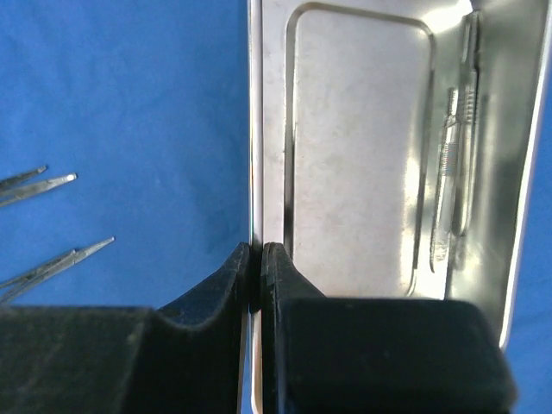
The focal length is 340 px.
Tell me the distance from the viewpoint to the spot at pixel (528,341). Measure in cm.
23.3
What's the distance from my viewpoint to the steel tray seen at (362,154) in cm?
21.0
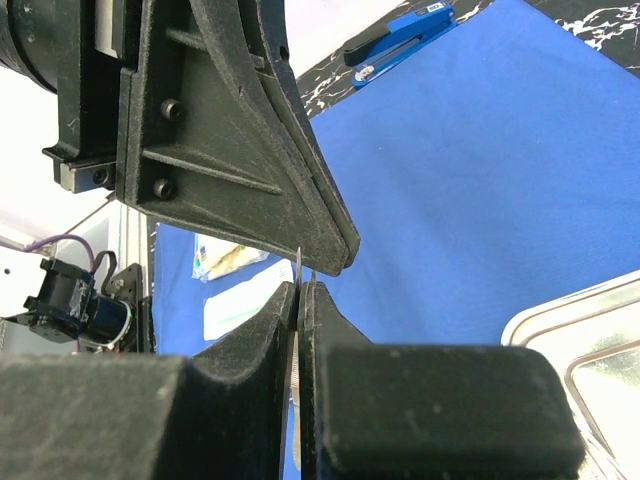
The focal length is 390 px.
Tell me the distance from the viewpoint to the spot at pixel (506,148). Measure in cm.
39.0
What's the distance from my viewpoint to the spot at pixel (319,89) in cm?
59.2
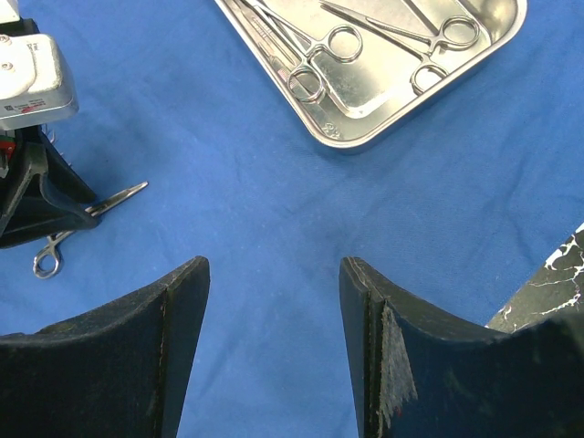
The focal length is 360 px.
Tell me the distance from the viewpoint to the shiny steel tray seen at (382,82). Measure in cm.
28.2
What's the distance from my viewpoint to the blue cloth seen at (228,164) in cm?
30.2
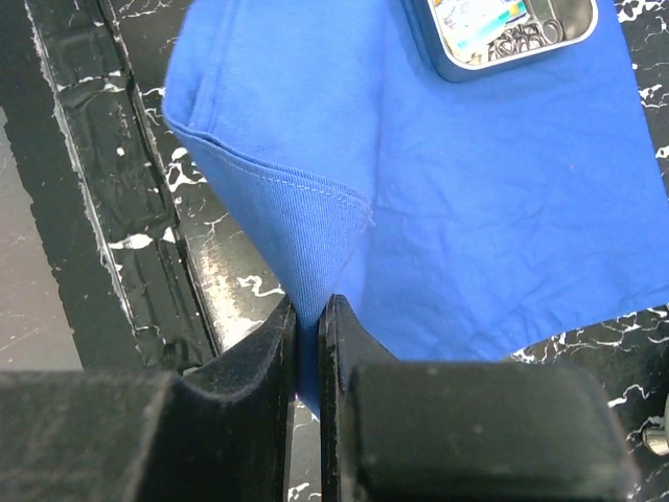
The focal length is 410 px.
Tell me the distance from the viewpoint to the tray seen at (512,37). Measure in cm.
42.1
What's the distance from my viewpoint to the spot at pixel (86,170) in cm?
39.1
